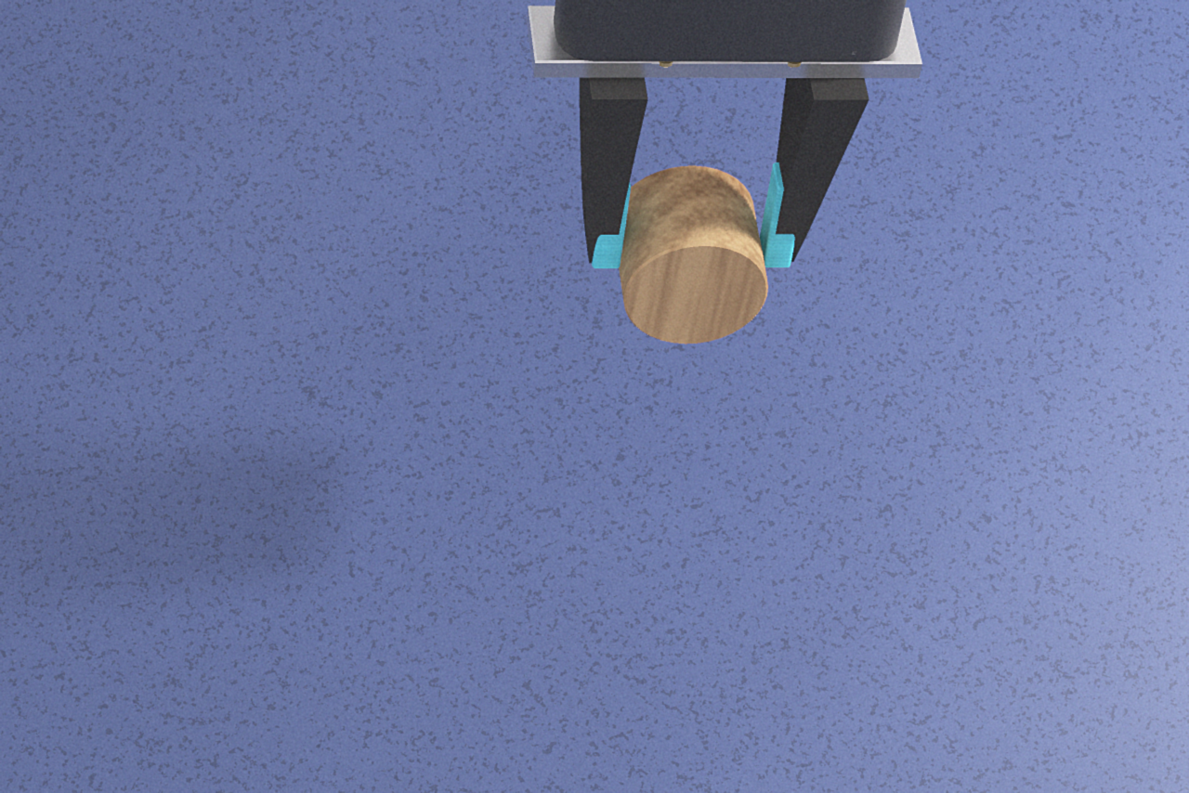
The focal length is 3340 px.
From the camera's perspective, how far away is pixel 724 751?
38.62 inches

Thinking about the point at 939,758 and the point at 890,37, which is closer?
the point at 890,37

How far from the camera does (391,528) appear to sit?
3.329ft

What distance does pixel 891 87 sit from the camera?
3.605 ft

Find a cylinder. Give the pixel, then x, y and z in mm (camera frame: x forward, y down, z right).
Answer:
(691, 255), at (917, -39, 27)

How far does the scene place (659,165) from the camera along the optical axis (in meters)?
1.082

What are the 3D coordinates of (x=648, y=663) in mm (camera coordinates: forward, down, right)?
(994, 79, 16)

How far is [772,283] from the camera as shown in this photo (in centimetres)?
106.1

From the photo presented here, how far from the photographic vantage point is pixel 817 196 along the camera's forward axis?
0.915m

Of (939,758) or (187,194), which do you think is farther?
(187,194)

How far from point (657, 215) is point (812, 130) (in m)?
0.059

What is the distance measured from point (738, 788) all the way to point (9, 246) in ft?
0.960

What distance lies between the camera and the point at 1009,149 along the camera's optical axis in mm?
1088

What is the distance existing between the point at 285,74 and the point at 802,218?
241 millimetres

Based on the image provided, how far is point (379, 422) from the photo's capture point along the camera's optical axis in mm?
1033

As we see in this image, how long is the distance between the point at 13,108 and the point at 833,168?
1.034ft

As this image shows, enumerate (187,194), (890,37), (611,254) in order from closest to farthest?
(890,37), (611,254), (187,194)

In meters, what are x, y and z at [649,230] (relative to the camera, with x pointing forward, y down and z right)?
(0.923, -0.046, 0.015)
